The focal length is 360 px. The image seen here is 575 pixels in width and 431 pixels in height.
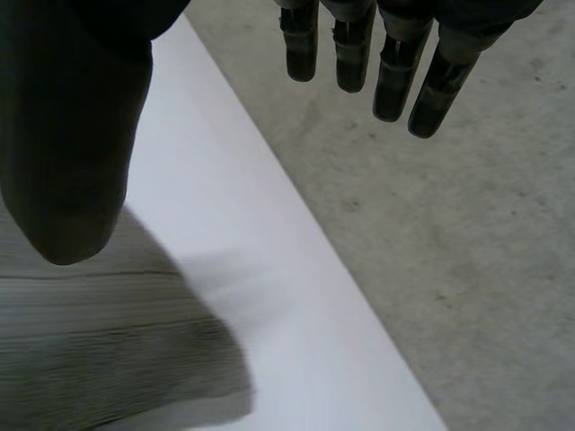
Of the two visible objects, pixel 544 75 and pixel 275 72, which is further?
pixel 275 72

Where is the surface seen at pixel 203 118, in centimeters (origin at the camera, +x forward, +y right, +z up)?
(55.3, -12.6, 14.8)

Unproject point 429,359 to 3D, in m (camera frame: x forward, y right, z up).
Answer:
(0.564, 0.233, -0.236)

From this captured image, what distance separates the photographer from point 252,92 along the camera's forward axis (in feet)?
2.342

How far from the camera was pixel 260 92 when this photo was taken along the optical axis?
2.314ft

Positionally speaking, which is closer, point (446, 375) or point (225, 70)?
point (446, 375)

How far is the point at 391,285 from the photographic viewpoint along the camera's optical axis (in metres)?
0.591

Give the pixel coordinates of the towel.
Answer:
(100,351)

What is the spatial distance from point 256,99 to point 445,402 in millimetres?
632

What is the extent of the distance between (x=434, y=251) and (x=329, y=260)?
0.547 feet

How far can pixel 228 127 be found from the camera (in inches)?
23.64

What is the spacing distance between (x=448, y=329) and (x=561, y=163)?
0.287m

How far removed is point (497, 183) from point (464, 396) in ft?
1.079

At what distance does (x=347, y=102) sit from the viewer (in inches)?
24.39

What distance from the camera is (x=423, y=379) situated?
56.8 centimetres

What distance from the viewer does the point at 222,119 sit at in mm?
601

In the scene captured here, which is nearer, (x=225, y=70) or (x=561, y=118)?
(x=561, y=118)

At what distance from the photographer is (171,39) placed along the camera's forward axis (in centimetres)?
64.4
